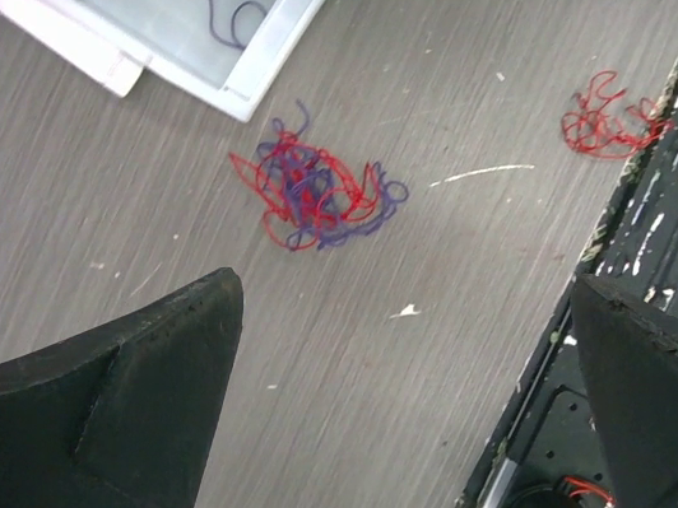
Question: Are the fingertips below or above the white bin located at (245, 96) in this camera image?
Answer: below

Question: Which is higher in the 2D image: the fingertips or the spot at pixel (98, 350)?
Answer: the fingertips

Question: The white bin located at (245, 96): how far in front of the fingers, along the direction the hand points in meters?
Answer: 0.228 metres

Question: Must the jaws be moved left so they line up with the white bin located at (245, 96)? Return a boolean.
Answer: true

